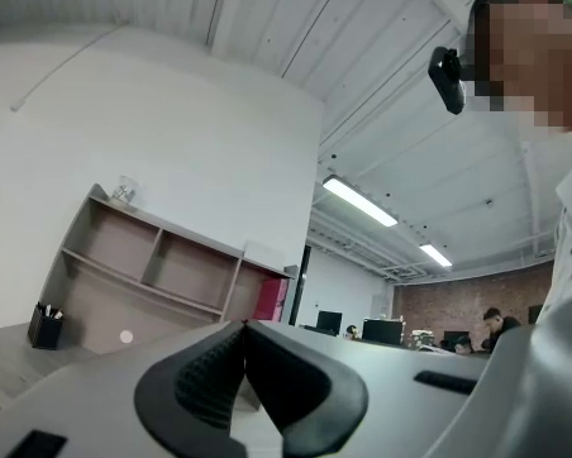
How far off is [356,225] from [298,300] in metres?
1.82

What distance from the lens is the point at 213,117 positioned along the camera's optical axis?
0.92 meters

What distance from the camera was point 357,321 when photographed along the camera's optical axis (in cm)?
445.1

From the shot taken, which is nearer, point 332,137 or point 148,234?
point 148,234

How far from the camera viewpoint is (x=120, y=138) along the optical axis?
62.9 cm

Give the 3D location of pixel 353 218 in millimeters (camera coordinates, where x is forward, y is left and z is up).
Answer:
(3277, -1157, 182)

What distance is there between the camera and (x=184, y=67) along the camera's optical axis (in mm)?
925

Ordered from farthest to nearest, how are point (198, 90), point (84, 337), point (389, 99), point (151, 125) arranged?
point (389, 99), point (198, 90), point (151, 125), point (84, 337)

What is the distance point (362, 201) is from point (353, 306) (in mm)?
3346

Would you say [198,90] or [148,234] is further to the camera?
[198,90]

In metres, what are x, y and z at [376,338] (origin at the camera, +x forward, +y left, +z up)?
(2.283, -1.233, -1.408)

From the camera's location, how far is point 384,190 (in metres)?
2.52

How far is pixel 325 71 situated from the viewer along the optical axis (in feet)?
4.37

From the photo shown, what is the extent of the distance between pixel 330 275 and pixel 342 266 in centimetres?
43.8

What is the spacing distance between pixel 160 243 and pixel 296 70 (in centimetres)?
167.4

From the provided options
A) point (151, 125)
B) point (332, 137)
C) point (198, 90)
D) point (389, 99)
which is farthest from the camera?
point (332, 137)

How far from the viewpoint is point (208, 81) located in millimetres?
987

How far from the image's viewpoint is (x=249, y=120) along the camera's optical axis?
1.05 meters

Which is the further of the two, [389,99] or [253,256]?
[389,99]

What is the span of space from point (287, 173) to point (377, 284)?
16.860 feet

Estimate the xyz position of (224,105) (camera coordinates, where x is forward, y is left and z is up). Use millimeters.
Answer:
(988, 339, 749)

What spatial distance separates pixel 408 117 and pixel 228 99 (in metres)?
1.60

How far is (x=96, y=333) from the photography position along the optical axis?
0.43 metres
